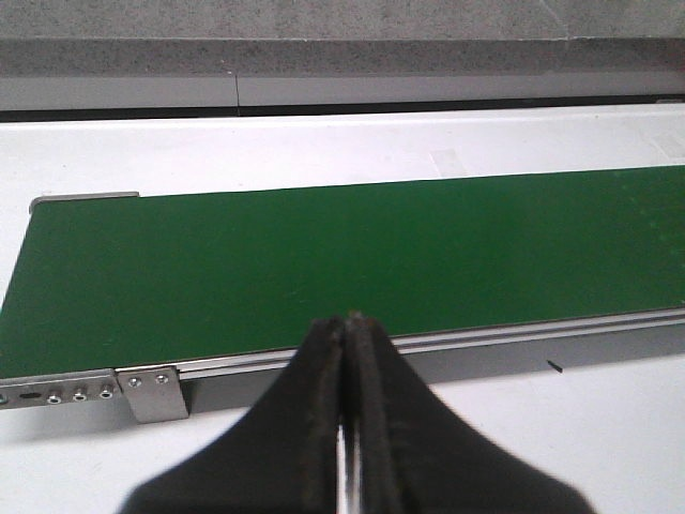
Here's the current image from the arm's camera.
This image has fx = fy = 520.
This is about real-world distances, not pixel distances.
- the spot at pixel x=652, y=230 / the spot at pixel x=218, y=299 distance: 34cm
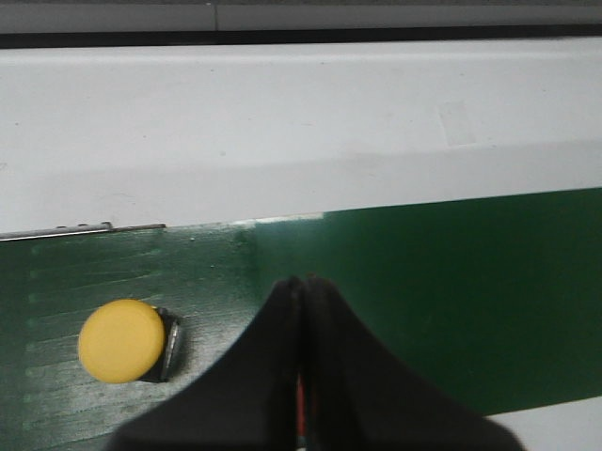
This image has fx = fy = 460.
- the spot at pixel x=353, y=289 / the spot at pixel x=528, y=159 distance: 24cm
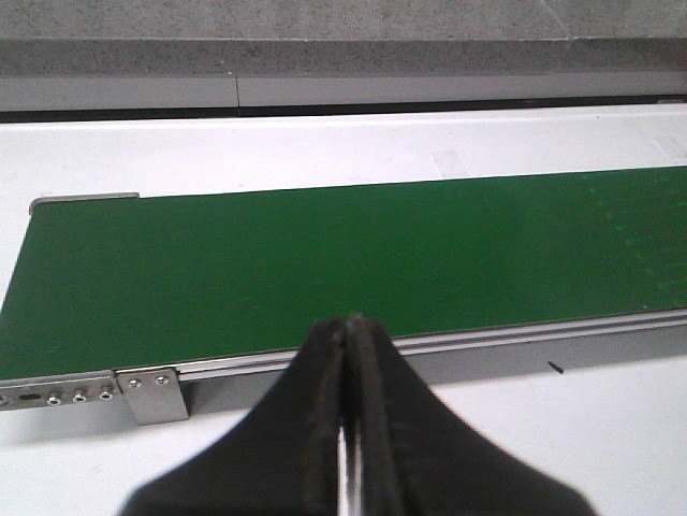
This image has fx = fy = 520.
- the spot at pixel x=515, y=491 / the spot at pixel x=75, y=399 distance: 31cm
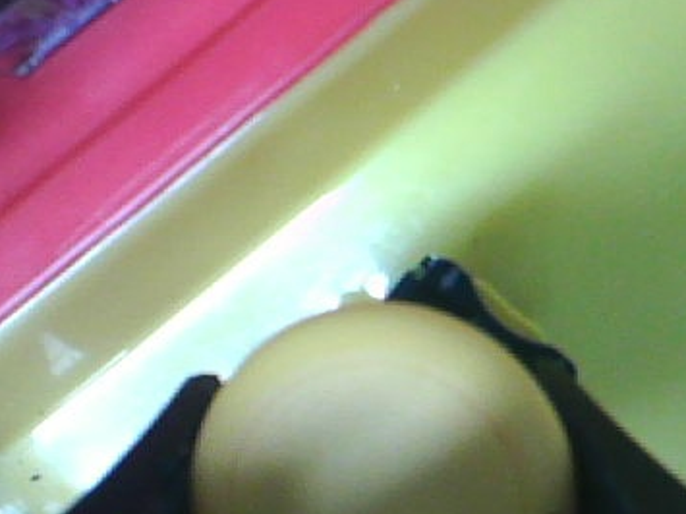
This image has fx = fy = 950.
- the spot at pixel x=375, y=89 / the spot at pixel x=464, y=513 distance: 9cm
